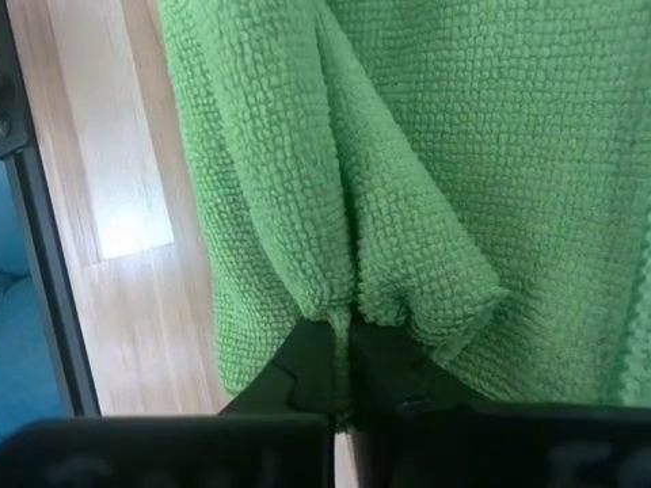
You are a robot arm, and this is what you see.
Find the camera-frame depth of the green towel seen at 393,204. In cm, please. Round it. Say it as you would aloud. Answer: Ten centimetres
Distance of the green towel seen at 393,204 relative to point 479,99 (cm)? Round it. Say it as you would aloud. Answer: Three centimetres
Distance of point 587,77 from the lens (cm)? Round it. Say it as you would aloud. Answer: Ten centimetres
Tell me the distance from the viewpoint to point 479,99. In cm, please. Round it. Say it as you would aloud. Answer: Eleven centimetres
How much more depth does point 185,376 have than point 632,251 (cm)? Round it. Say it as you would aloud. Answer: Four centimetres
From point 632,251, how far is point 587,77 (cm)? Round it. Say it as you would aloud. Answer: Four centimetres
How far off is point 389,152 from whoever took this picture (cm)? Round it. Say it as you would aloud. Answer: Ten centimetres
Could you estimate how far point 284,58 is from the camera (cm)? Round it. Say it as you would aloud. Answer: Nine centimetres
